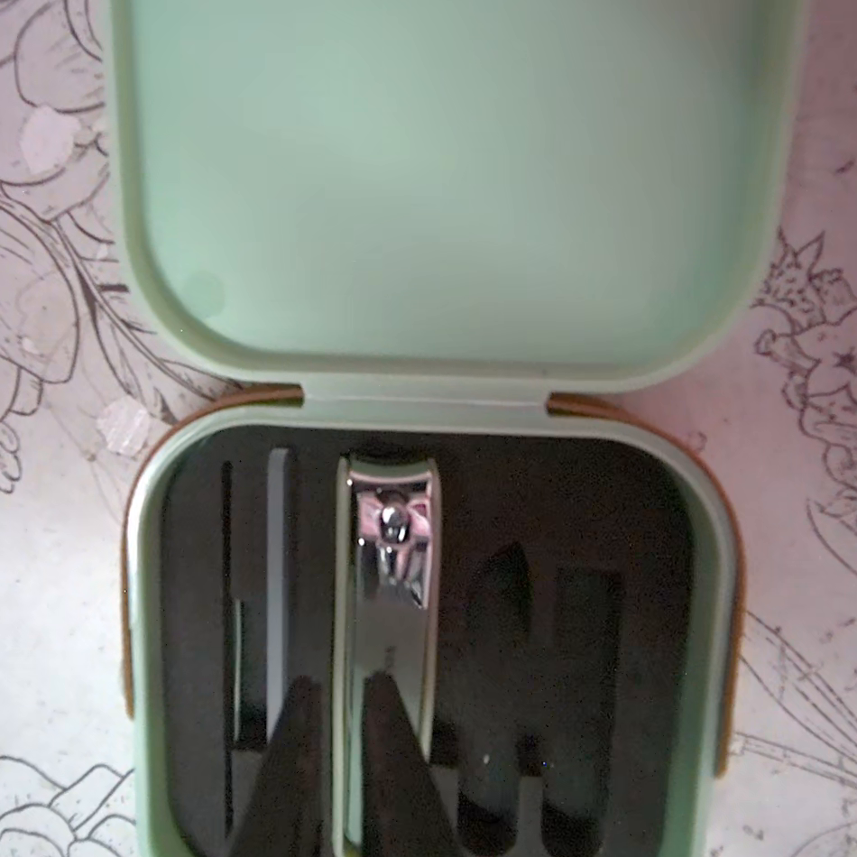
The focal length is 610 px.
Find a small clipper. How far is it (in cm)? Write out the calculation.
Pixel: (386, 520)
Endpoints: (333, 666), (435, 669)
Apparent size = √((435 − 333)² + (669 − 666)²) = 102 px
True size ≈ 2.0 cm
Depth = focal length × true size ÷ apparent size = 610 × 2.0 ÷ 102 = 12.0 cm
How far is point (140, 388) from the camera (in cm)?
13.1
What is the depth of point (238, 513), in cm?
11.6
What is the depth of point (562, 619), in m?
0.115
